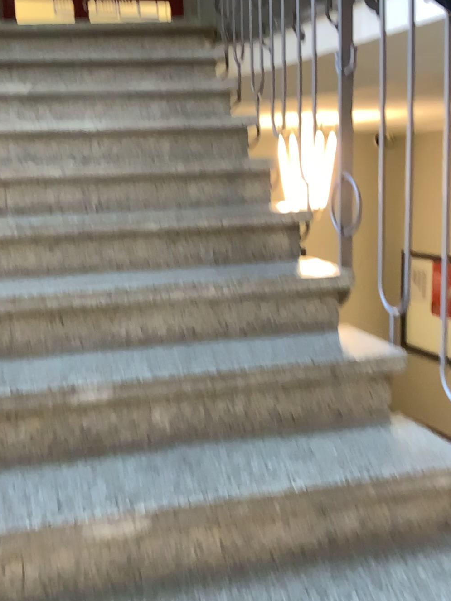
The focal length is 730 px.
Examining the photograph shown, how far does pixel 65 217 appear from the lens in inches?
85.8

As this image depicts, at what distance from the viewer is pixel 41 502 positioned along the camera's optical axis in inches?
54.8

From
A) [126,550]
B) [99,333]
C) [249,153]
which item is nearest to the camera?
[126,550]

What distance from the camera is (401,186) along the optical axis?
182 cm

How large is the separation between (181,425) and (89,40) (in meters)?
2.32

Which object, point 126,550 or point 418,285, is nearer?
point 126,550

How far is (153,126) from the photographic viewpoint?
2.79 metres

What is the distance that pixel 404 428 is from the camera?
68.5 inches

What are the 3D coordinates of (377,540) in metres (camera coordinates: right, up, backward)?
(0.32, -0.50, -1.55)

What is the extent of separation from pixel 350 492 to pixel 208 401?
409mm

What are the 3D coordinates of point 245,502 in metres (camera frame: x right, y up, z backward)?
(0.04, -0.41, -1.47)

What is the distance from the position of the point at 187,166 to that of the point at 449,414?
4.19 ft

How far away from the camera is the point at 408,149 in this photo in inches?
70.7

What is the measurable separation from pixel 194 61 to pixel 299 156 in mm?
1170

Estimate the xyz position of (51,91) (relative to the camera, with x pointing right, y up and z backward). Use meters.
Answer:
(-0.72, 0.86, -2.97)

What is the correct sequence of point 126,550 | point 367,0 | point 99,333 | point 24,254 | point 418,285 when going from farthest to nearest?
point 367,0 > point 24,254 > point 99,333 > point 418,285 > point 126,550

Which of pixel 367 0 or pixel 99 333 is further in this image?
pixel 367 0

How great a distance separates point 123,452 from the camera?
1671 millimetres

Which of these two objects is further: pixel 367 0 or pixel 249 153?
pixel 367 0

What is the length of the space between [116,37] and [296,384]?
2305mm

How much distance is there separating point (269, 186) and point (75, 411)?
3.66ft

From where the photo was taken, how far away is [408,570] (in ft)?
4.71

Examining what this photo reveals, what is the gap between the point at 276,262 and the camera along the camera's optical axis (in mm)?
2239
